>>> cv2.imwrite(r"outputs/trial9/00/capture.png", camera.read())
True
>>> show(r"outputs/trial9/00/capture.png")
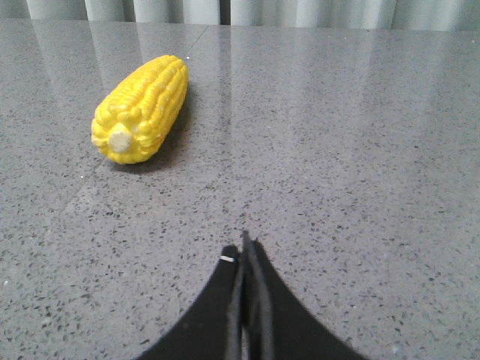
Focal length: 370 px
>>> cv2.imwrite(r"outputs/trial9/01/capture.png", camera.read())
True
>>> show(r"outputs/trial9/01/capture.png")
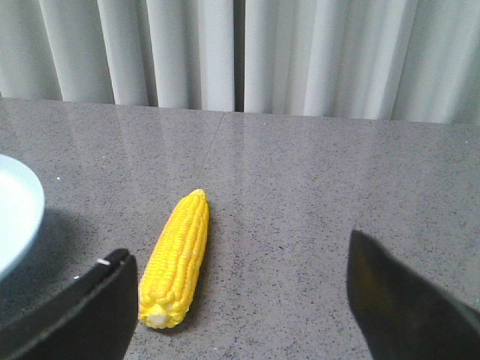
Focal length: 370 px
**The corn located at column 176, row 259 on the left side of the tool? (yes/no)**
Yes

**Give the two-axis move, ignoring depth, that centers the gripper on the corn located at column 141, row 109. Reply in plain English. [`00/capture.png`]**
0.067 m to the left and 0.024 m up, then it's aligned.

